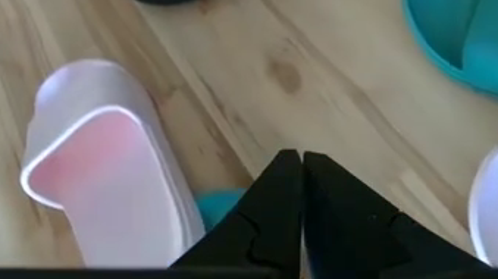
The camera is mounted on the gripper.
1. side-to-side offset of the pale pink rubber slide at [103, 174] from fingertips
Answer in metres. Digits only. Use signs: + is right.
-0.128
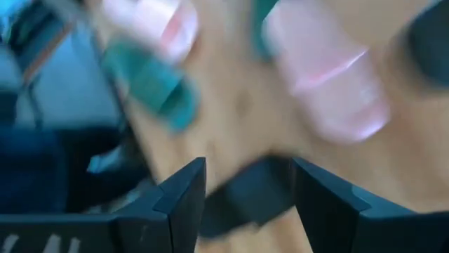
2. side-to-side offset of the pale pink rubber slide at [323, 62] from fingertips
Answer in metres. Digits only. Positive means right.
+0.149
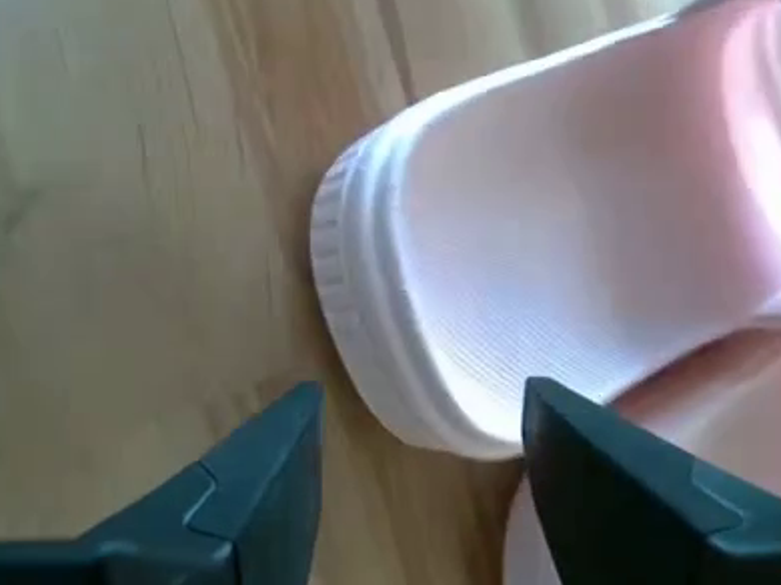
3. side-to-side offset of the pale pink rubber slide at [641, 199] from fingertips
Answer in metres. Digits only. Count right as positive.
+0.062
